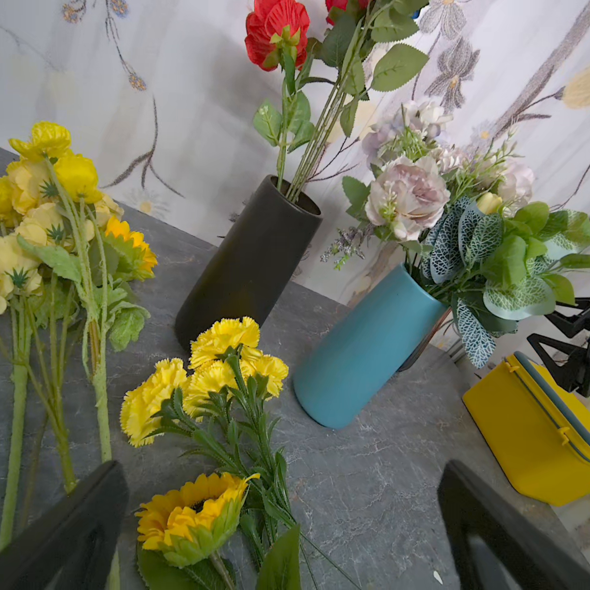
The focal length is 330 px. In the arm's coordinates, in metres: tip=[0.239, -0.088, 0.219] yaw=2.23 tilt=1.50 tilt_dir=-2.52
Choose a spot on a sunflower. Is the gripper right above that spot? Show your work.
Sunflower: pixel (188, 525)
Where the gripper would land: below the image
Error right in the image: about 0.027 m
Error up in the image: about 0.056 m
Image right, in the arm's axes = (cos(yaw), sin(yaw)) = (cos(2.23), sin(2.23)) = (-0.612, 0.790)
Image up, in the arm's axes = (-sin(yaw), cos(yaw)) = (-0.790, -0.612)
Move = error right * image right + error up * image up = 0.027 * (-0.612, 0.790) + 0.056 * (-0.790, -0.612) = (-0.061, -0.013) m
Target = tip + move = (0.239, -0.088) + (-0.061, -0.013) = (0.178, -0.101) m
Distance to move = sqrt((-0.061)^2 + (-0.013)^2) = 0.062 m
Lined up (within 0.02 m)? 0.062 >= 0.02, so no
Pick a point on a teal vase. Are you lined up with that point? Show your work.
Teal vase: pixel (371, 342)
Where the gripper would land: below the image
Error right in the image: about 0.166 m
Error up in the image: about 0.236 m
Image right, in the arm's axes = (cos(yaw), sin(yaw)) = (cos(2.23), sin(2.23)) = (-0.612, 0.790)
Image up, in the arm's axes = (-sin(yaw), cos(yaw)) = (-0.790, -0.612)
Move = error right * image right + error up * image up = 0.166 * (-0.612, 0.790) + 0.236 * (-0.790, -0.612) = (-0.288, -0.013) m
Target = tip + move = (0.239, -0.088) + (-0.288, -0.013) = (-0.049, -0.101) m
Distance to move = sqrt((-0.288)^2 + (-0.013)^2) = 0.288 m
Lined up (within 0.02 m)? 0.288 >= 0.02, so no
